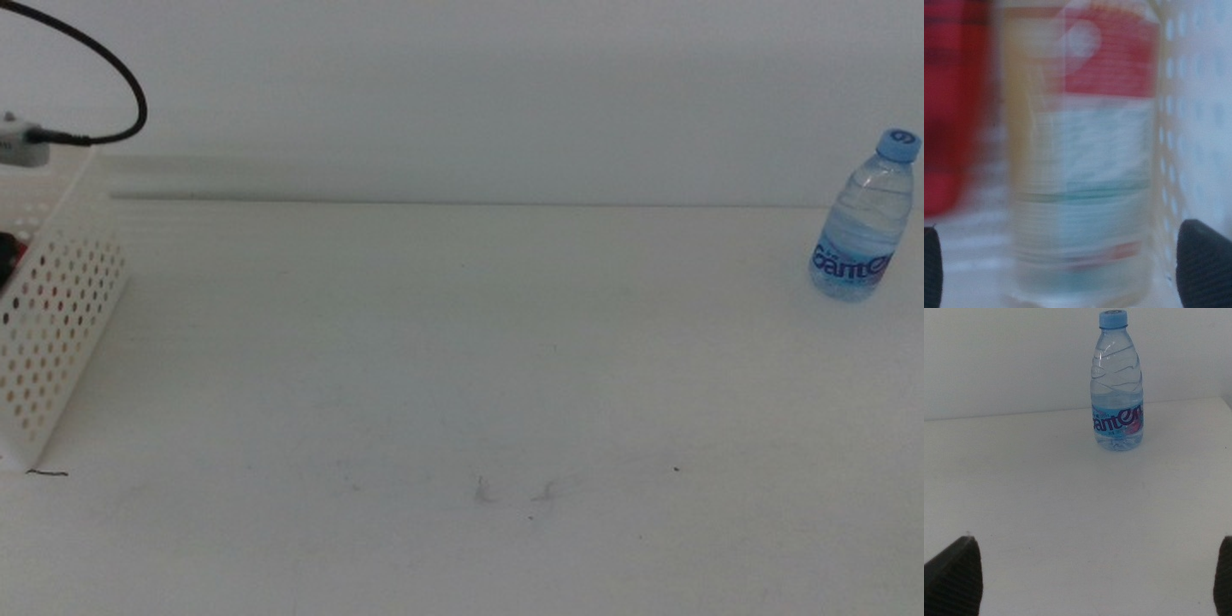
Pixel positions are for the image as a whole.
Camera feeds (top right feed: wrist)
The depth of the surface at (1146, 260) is 22.2 centimeters.
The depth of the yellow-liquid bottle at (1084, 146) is 19.0 centimeters.
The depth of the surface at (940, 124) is 18.1 centimeters.
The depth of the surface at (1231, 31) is 14.5 centimeters.
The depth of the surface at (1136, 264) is 21.8 centimeters.
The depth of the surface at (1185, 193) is 18.7 centimeters.
